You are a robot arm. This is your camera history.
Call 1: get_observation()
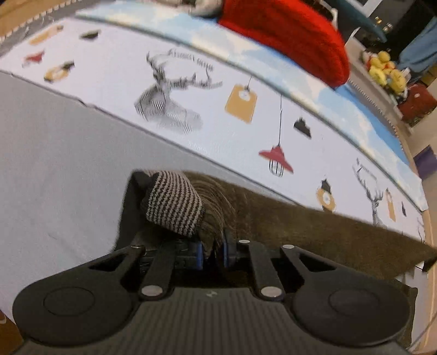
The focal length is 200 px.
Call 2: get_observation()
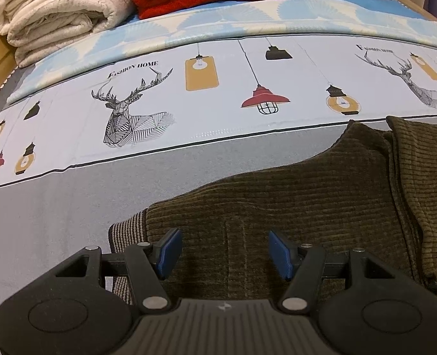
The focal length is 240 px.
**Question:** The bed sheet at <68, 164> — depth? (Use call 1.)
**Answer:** 9.1 inches

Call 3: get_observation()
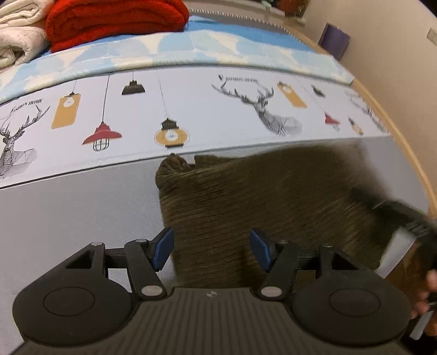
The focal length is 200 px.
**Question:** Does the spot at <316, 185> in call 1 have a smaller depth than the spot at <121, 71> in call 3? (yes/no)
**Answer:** yes

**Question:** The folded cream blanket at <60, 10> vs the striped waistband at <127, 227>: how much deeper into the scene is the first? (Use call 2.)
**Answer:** 12.1 inches

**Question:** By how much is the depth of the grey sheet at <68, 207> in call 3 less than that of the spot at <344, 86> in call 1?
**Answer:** 21.3 inches

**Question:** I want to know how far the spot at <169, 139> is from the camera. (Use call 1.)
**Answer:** 12.2 inches

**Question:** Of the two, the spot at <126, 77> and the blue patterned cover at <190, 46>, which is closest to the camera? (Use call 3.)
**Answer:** the spot at <126, 77>

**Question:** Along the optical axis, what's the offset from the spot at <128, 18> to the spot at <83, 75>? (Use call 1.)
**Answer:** -5.6 inches

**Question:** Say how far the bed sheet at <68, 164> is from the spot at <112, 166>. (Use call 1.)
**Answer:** 2.6 inches

